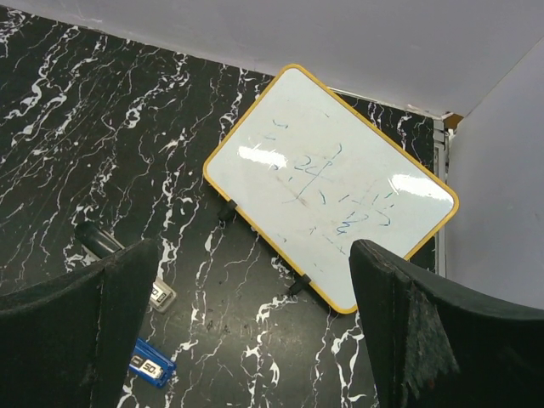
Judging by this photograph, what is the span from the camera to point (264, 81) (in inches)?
25.35

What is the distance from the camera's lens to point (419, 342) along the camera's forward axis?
0.279ft

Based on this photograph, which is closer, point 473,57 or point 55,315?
point 55,315

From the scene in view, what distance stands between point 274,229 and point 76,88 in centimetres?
43.4

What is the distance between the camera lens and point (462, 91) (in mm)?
618

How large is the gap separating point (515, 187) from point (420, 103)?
27.3 cm

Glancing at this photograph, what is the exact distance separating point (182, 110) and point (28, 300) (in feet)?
1.819

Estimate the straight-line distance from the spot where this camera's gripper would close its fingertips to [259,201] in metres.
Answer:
0.328

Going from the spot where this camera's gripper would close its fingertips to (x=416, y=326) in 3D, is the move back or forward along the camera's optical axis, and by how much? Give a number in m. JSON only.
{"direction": "back", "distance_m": 0.063}

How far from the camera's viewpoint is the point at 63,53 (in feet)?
1.998

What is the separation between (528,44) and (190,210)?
585mm

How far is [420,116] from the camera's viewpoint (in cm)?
65.7

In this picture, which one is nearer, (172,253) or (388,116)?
(172,253)

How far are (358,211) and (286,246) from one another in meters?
0.108

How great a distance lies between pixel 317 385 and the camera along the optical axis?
42.1cm

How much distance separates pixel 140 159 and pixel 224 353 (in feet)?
1.052

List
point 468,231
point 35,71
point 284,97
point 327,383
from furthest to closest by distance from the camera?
point 35,71 > point 468,231 > point 284,97 > point 327,383

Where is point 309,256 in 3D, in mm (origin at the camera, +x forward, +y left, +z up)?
(455, -50, -67)

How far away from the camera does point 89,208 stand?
19.09 inches

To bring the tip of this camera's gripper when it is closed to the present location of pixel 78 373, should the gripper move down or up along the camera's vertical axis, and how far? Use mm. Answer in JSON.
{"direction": "down", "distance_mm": 26}

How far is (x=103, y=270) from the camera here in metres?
0.099

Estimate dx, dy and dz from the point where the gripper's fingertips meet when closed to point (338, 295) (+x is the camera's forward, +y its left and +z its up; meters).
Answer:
(0.293, -0.096, -0.100)

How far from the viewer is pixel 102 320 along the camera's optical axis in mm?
97

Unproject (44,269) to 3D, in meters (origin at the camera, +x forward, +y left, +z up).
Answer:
(0.439, 0.303, -0.083)

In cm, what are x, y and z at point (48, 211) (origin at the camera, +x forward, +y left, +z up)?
(47.5, 32.2, -0.6)

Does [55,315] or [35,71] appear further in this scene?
[35,71]

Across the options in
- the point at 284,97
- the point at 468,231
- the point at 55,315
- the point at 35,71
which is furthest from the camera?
the point at 35,71
